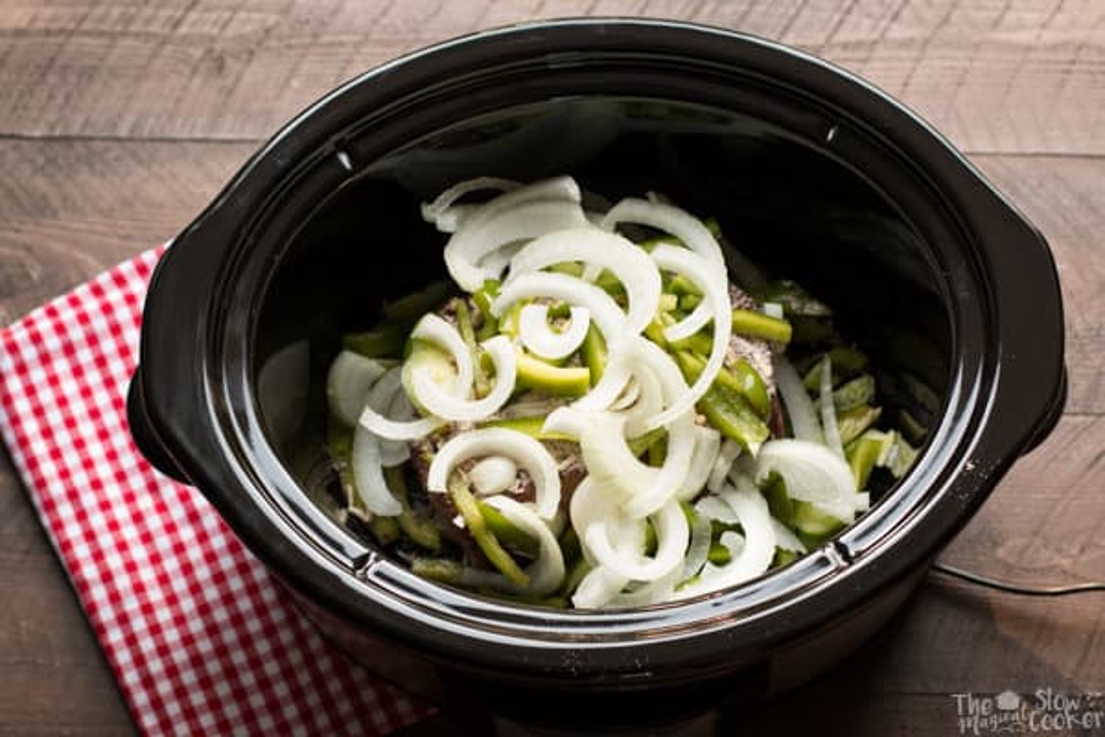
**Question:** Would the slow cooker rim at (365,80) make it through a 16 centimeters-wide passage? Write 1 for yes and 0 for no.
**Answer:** 0

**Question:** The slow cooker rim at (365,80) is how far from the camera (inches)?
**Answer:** about 36.9 inches

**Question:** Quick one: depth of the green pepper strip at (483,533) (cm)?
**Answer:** about 93.9 centimeters

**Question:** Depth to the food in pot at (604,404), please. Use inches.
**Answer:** about 36.9 inches

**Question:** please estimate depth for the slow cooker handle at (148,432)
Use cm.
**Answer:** about 91.9 centimeters

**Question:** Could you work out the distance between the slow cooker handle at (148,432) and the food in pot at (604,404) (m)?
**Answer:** about 0.186 meters

